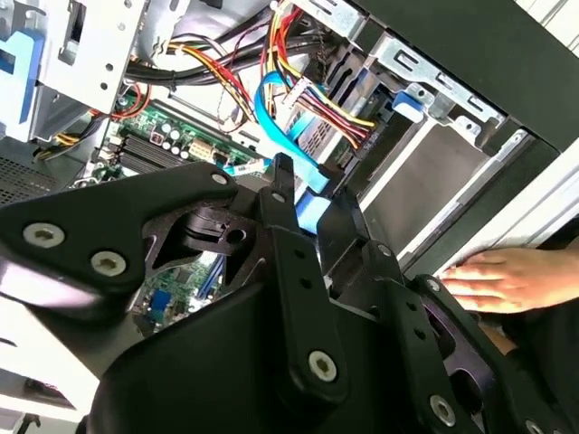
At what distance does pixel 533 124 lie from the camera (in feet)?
0.612

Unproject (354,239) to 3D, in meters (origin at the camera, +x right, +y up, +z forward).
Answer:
(0.025, -0.009, 0.137)

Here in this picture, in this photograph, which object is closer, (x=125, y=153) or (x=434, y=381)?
(x=434, y=381)

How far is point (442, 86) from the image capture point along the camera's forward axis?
178 mm

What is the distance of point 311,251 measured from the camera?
0.096 m

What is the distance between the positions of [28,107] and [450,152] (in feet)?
0.880

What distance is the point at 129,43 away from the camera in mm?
166

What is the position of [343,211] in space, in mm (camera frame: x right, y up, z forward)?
(24, 2, 154)

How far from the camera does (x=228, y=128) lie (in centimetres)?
34.6

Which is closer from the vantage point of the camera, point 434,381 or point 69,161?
point 434,381

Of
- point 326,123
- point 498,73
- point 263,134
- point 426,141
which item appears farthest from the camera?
point 263,134

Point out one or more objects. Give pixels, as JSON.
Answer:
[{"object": "flat blue data cable", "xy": [311, 205]}]

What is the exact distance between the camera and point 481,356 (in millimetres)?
94

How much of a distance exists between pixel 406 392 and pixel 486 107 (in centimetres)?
16.6

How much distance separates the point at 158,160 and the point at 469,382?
0.326 metres

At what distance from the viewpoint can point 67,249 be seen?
2.52 inches

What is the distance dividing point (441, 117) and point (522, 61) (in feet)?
0.151

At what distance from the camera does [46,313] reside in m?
0.063
